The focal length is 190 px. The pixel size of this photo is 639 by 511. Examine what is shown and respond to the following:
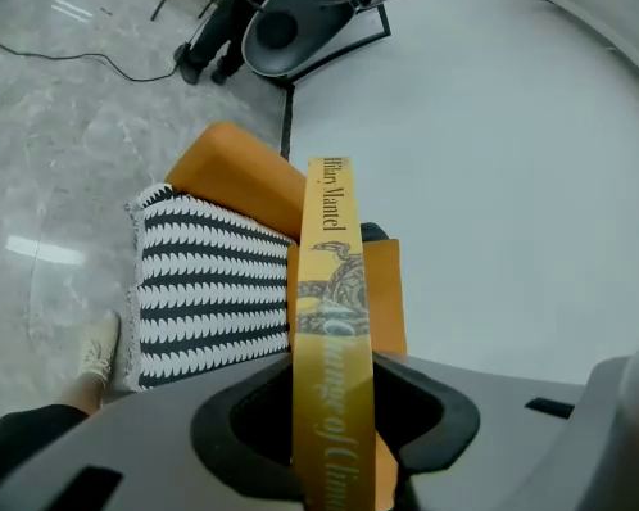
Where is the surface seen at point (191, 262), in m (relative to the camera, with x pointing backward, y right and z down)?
(-0.336, -0.245, 0.013)

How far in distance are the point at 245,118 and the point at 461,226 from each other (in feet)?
3.93

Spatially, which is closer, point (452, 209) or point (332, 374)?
point (332, 374)

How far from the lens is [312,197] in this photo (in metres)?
0.13

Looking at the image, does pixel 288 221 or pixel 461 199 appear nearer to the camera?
pixel 288 221

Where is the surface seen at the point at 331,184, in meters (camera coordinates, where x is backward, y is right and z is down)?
(-0.129, 0.008, -0.049)

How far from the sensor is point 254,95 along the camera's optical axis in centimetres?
98.8

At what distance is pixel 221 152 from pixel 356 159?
0.80 metres

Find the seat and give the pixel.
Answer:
(207, 293)

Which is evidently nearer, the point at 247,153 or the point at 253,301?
the point at 247,153

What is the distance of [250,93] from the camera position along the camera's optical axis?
96.5cm

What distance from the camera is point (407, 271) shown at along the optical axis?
30.70 inches

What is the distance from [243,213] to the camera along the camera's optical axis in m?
0.46

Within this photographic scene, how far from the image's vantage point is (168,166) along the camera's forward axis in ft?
1.92

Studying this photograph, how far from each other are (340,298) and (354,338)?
22 millimetres

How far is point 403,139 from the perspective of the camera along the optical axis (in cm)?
80.6

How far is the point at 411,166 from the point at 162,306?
3.237 feet

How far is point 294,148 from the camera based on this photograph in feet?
3.72
